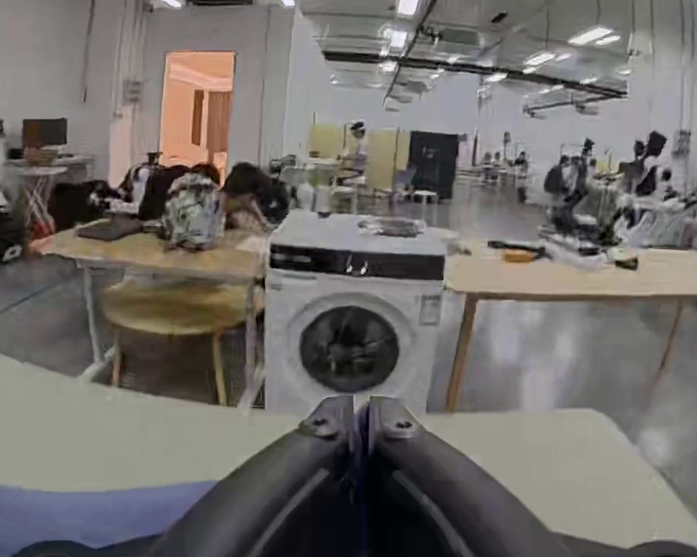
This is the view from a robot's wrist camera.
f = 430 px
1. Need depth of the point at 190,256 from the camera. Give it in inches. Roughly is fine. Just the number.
61
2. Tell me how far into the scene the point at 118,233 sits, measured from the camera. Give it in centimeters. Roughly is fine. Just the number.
169
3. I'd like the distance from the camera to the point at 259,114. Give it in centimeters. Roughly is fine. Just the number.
583
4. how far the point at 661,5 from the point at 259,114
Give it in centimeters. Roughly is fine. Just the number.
626
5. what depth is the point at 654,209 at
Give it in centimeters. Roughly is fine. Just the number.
339
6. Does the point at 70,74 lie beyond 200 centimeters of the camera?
yep
